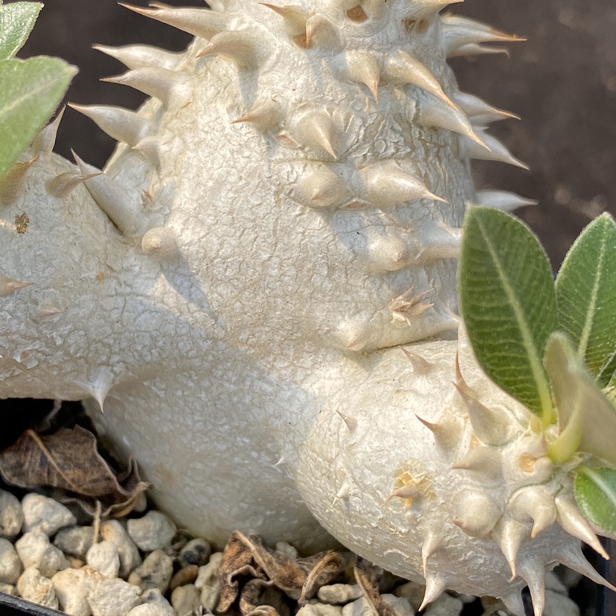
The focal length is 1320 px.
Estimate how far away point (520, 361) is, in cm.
18.3
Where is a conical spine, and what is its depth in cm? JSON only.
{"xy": [186, 19], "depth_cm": 20.8}
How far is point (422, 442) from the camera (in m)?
0.195
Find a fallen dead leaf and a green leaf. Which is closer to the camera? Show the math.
Fallen dead leaf: pixel (271, 570), depth ≈ 22.8 cm
Green leaf: pixel (507, 304), depth ≈ 18.1 cm
Compare the depths: 18.1 < 22.8
Closer: green leaf
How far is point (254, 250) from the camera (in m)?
0.213
